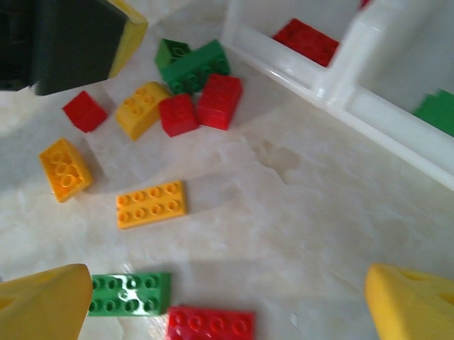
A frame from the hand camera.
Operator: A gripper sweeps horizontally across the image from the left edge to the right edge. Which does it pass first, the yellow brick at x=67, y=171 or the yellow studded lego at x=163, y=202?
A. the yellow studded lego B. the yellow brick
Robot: B.
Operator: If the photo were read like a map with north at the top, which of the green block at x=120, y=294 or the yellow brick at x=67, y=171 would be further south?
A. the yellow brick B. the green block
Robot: B.
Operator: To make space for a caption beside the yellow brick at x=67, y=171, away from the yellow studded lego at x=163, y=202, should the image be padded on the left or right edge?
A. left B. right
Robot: A.
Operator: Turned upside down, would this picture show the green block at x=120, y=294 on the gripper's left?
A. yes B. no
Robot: B.
